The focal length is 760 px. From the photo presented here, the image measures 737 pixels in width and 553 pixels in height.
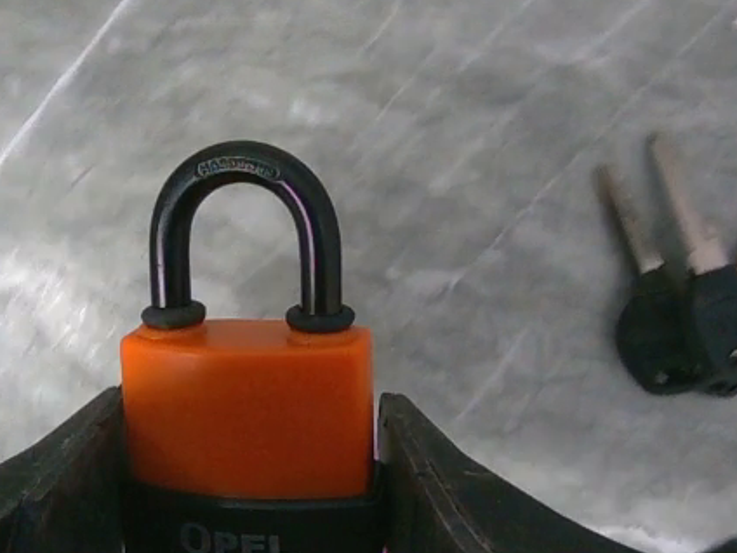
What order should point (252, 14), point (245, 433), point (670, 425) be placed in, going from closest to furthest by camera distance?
point (245, 433) < point (252, 14) < point (670, 425)

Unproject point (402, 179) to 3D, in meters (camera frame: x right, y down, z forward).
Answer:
(0.007, -0.022, 0.176)

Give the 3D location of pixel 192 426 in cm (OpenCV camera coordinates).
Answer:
(-2.9, 2.5, 12.0)

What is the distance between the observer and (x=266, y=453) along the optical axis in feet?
0.392

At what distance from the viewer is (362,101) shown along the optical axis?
0.564 feet

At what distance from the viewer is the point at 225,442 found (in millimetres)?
120

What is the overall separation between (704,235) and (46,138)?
0.500ft

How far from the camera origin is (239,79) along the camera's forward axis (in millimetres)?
171

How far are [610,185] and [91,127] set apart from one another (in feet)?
0.393

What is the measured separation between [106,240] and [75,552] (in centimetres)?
10.2

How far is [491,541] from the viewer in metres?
0.075

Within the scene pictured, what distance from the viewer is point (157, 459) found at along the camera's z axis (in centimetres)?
12.1

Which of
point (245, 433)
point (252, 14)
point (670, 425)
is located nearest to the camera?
point (245, 433)

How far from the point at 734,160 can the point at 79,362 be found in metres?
0.161

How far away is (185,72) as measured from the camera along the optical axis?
0.170 m

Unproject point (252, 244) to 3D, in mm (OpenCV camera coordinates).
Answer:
(-28, -8, 180)

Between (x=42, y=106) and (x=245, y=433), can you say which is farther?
(x=42, y=106)

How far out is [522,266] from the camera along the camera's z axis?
0.593 ft

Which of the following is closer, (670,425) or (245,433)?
(245,433)

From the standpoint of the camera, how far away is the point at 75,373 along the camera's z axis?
18.7cm

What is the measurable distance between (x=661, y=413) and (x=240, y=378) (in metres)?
0.116

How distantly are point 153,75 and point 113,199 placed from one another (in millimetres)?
31
